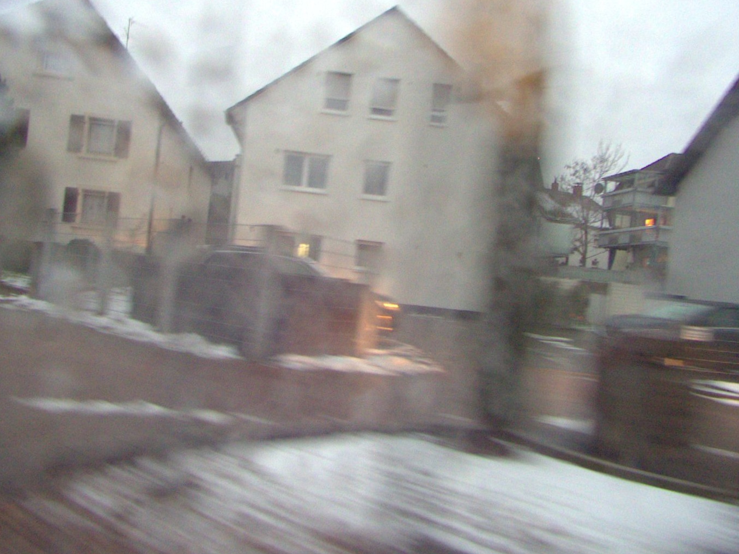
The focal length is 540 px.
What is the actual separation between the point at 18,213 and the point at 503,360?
1873 centimetres

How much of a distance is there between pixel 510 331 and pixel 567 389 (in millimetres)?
5144

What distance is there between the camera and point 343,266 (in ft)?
64.9

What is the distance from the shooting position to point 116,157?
19.1 meters

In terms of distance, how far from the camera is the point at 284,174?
1968 cm

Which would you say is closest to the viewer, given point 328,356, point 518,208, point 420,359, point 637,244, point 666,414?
point 518,208

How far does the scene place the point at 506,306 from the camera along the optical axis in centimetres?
454

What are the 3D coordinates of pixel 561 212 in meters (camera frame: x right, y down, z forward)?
(1.58, -0.51, 4.63)

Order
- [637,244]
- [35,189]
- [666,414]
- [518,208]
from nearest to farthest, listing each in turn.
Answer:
1. [518,208]
2. [666,414]
3. [35,189]
4. [637,244]

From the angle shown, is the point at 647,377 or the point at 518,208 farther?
the point at 647,377

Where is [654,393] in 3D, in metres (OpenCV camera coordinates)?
(2.62, 1.04, 5.26)

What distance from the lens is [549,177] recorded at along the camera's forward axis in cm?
462

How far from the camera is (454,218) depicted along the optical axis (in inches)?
104

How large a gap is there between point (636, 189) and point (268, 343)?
1526 inches

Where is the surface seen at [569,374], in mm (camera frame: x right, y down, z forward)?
(3722, 1767, 10512)

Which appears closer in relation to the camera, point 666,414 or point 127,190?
point 666,414

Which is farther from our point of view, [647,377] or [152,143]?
[152,143]

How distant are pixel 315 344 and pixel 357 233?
12213 millimetres

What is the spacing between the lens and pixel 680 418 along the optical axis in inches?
203

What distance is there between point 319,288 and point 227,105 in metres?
4.95

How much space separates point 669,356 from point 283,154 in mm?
16279

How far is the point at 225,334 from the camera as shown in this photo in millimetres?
7604

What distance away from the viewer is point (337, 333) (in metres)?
8.35
